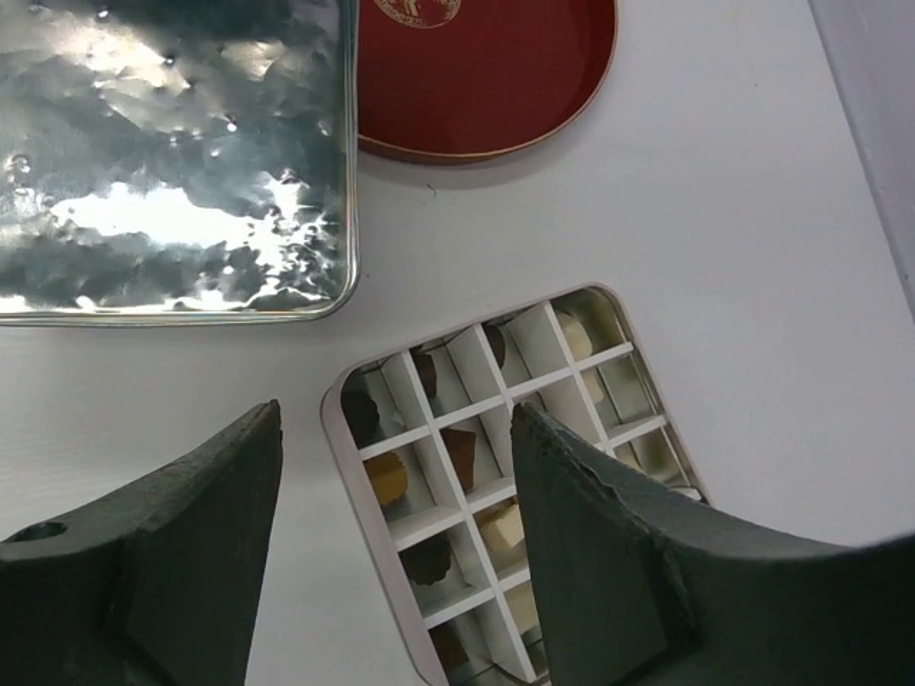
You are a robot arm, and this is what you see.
Input: Left/right offset of the red plate at x=482, y=70 with respect to the end effector? I need it in cm.
Output: Right: 6 cm
Input: How far are the gripper fingertips from the silver tin at x=90, y=167? I need it in cm.
Output: 16 cm
Input: With 50 cm more along my pointing direction, would I still be short of the red plate at x=482, y=70?
Output: No
